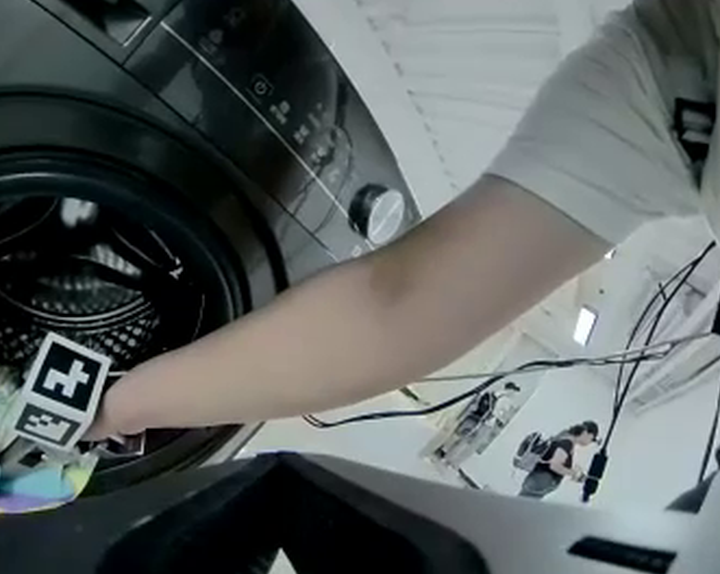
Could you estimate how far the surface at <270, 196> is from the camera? 27.5 centimetres
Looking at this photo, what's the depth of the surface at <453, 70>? 232.1 centimetres
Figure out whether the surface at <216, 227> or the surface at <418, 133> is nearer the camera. the surface at <216, 227>
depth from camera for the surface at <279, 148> 25.8 centimetres
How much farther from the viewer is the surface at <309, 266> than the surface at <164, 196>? 12.9 centimetres
